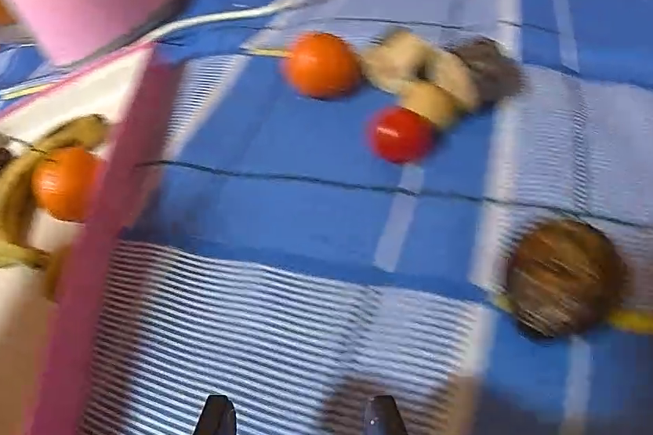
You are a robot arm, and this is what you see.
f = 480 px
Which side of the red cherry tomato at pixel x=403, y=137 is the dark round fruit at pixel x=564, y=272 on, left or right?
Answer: right
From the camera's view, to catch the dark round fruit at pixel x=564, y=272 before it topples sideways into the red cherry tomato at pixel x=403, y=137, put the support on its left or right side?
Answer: left
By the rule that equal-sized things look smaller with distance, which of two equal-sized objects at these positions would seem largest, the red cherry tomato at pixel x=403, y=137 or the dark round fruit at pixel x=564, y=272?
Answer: the dark round fruit
